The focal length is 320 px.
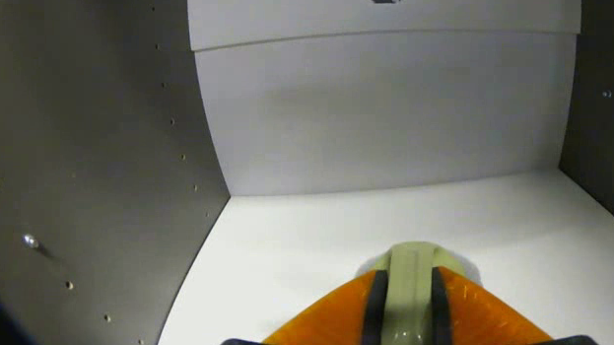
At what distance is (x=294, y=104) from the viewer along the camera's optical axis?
264 millimetres

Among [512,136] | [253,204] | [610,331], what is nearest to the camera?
[610,331]

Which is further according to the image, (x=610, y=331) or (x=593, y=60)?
(x=593, y=60)

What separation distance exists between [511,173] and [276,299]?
25.0 cm

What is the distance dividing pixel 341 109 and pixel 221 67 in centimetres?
11.6

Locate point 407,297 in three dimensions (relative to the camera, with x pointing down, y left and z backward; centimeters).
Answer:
(6.0, -3.7, -11.8)

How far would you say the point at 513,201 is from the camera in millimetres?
231

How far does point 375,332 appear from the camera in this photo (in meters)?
0.092

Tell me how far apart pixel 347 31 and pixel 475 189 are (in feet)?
0.651

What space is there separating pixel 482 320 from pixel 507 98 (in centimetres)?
21.9

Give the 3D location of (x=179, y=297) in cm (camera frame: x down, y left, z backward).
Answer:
(10.4, 10.0, -20.4)

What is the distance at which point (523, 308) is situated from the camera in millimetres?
138

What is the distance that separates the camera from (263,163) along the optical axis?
0.998 feet

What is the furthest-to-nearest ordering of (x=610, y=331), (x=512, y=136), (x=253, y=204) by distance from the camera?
1. (x=253, y=204)
2. (x=512, y=136)
3. (x=610, y=331)

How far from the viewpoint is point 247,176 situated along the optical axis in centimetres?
31.8

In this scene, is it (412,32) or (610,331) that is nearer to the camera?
(610,331)

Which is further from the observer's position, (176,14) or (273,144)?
(273,144)

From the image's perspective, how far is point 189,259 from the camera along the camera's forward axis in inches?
9.32

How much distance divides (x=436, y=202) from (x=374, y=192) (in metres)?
0.061

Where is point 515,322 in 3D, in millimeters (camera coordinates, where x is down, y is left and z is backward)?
(63, -64, -79)

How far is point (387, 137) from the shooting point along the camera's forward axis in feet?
0.864

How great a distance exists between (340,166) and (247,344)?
224mm

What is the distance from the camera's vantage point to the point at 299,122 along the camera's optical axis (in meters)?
0.272
